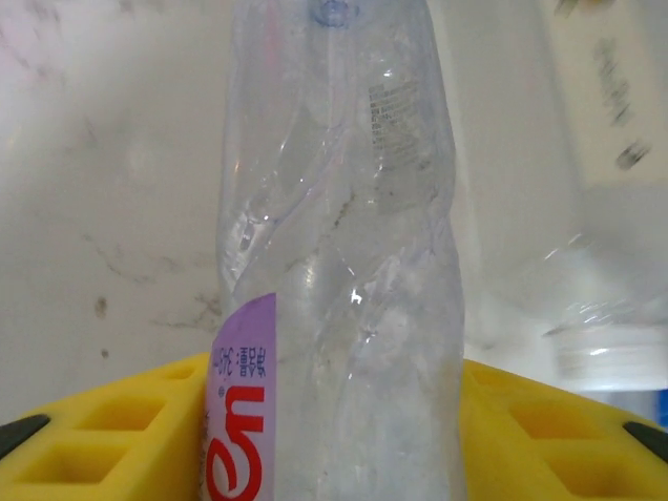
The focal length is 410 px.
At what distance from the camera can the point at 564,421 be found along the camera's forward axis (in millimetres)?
70

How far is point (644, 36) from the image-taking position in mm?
132

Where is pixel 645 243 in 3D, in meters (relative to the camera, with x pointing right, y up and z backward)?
(0.083, 0.002, -0.109)

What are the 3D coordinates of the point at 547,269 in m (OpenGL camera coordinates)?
(0.061, -0.005, -0.117)

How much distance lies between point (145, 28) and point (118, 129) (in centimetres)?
5.3

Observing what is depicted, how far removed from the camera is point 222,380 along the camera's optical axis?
6.6 cm

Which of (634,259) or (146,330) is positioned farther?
(146,330)

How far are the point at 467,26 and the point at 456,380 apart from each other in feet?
0.490

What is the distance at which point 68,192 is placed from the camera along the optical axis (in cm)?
15.3

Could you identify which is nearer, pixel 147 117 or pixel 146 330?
pixel 146 330

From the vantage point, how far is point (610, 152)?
0.115m

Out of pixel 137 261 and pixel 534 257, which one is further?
pixel 137 261

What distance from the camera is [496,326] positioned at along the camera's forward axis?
15.6 centimetres

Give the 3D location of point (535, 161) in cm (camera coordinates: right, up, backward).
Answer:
(6.0, 2.7, -12.3)

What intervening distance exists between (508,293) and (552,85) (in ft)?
0.231

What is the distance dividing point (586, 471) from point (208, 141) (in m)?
0.158

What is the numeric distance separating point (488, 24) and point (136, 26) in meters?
0.149

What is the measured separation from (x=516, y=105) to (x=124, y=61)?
0.158m

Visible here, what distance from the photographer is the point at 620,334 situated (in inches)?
4.66

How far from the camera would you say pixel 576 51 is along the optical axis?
12.6 centimetres

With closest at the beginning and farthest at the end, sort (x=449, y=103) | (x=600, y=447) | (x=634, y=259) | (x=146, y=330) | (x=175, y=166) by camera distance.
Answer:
(x=600, y=447) → (x=634, y=259) → (x=146, y=330) → (x=175, y=166) → (x=449, y=103)

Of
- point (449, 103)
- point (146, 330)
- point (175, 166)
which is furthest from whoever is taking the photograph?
point (449, 103)

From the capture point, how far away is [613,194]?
0.111 m
